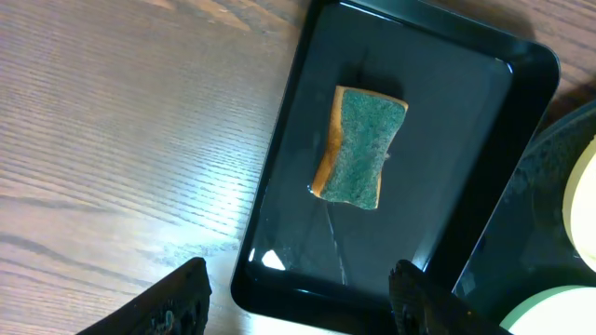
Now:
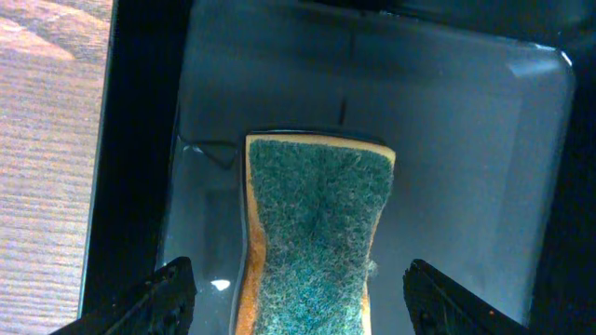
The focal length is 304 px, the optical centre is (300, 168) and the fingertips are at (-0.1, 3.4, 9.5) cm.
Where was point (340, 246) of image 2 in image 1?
[375, 144]
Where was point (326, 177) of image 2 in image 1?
[374, 112]
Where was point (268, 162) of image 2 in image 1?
[351, 101]
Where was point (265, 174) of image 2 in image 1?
[349, 106]
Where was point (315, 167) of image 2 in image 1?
[370, 106]
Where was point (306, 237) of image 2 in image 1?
[361, 138]
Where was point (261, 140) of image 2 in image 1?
[348, 89]
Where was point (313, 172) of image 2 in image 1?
[369, 108]
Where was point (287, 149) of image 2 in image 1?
[360, 96]
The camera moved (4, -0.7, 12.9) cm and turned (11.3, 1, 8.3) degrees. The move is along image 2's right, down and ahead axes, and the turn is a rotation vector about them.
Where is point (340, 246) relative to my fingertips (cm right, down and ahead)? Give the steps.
Same point in image 1: (375, 144)
Lens distortion: small
Corrected for the turn = (375, 144) rotated by (-11.3, -1, -8.3) degrees = (370, 194)
Parallax in y = 194 - 246 = -52 px
Pixels from centre = 194 - 168 = 26 px
Depth = (focal length * move down - pixels from centre * move ahead) / parallax = (304 * (-0.7) - 26 * 12.9) / (-52) = (-212.8 - 335.4) / (-52) = -548.2 / (-52) = 10.5 cm
Right of the camera = (x - centre x) * depth / focal length = (340 - 300) * 10.5 / 304 = 1.4 cm
Down from the camera = (y - centre y) * depth / focal length = (246 - 168) * 10.5 / 304 = 2.7 cm
From the fingertips = (right, down, depth) - fingertips = (1.4, 2.7, 10.5) - (-0.1, 3.4, 9.5) = (1.5, -0.7, 1.0) cm
Is that point where the fingertips would close? maybe
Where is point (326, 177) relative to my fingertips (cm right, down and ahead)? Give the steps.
Same point in image 1: (374, 112)
Lens distortion: small
Corrected for the turn = (374, 112) rotated by (-11.3, -1, -8.3) degrees = (363, 163)
Parallax in x = 363 - 326 = 37 px
Pixels from centre = 363 - 300 = 63 px
Depth = (focal length * move right - pixels from centre * move ahead) / parallax = (304 * 4 - 63 * 12.9) / 37 = (1216 - 812.7) / 37 = 403.3 / 37 = 10.9 cm
Right of the camera = (x - centre x) * depth / focal length = (326 - 300) * 10.9 / 304 = 0.9 cm
Down from the camera = (y - centre y) * depth / focal length = (177 - 168) * 10.9 / 304 = 0.3 cm
From the fingertips = (right, down, depth) - fingertips = (0.9, 0.3, 10.9) - (-0.1, 3.4, 9.5) = (1.0, -3.1, 1.4) cm
Is that point where the fingertips would close? no
